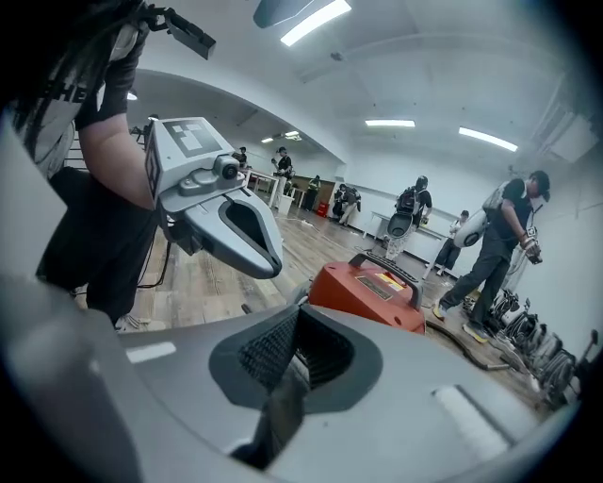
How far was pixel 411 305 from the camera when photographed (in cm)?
18.1

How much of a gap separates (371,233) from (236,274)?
4.588m

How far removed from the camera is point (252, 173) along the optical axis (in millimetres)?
2772

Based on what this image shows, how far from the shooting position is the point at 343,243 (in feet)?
7.709

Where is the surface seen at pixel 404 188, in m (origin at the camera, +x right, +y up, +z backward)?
(3.061, 1.444, -3.553)

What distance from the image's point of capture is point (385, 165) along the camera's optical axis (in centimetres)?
390.5

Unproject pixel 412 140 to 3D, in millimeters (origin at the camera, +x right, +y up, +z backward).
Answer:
(3275, 2858, -3076)

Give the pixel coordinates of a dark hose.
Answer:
(479, 364)

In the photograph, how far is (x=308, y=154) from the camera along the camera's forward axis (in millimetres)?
5798

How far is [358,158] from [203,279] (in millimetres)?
5606

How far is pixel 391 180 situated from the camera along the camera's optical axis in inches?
150.63

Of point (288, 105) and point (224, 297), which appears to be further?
point (288, 105)

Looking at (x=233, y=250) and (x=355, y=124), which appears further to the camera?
(x=355, y=124)

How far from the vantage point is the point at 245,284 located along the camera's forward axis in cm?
70.1

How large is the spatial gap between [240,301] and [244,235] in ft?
1.888

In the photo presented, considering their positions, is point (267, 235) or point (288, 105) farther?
point (288, 105)

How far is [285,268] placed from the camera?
1.014m

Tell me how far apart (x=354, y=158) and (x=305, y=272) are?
5.163 metres
